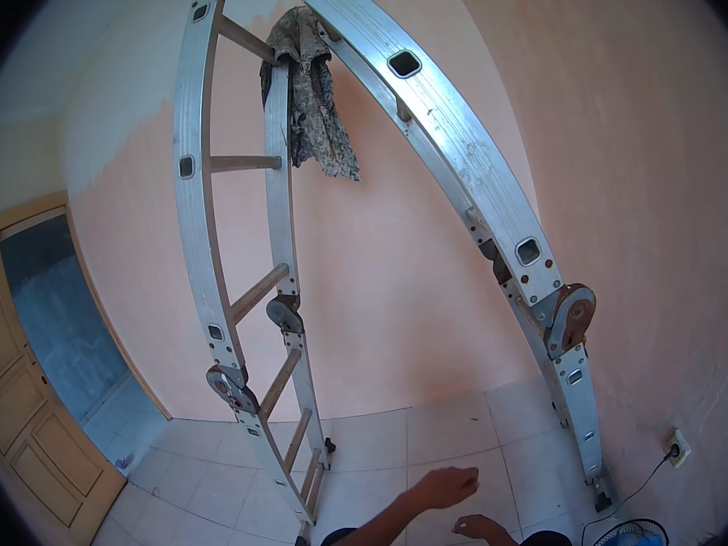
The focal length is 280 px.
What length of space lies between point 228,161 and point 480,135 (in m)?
0.377

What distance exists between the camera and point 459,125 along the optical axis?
267mm

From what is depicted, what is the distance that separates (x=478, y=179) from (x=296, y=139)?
49.2cm

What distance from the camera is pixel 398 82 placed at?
0.259 metres

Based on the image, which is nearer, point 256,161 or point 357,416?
point 256,161

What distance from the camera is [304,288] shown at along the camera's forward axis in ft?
3.489

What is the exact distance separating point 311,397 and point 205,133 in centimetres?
81.9

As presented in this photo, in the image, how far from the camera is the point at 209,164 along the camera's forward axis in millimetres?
338

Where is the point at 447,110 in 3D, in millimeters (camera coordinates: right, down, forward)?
(91, -181, 263)

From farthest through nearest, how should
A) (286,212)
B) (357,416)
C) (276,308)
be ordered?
(357,416), (276,308), (286,212)

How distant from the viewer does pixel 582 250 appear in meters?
0.649

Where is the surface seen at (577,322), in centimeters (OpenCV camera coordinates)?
(31.9, 7.3, 32.5)

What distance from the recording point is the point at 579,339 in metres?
0.334

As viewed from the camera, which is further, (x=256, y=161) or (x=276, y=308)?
(x=276, y=308)

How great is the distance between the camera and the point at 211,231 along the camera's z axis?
0.363m

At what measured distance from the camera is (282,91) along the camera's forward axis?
536 millimetres

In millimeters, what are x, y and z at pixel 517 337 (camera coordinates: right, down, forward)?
(671, 281, 1072)

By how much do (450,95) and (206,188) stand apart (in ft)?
1.120

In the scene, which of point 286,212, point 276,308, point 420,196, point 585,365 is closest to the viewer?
point 585,365

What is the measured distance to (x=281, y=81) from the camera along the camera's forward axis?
1.733ft

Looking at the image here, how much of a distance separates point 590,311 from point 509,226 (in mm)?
200

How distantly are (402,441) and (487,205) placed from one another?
1136mm

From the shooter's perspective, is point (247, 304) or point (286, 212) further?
point (286, 212)
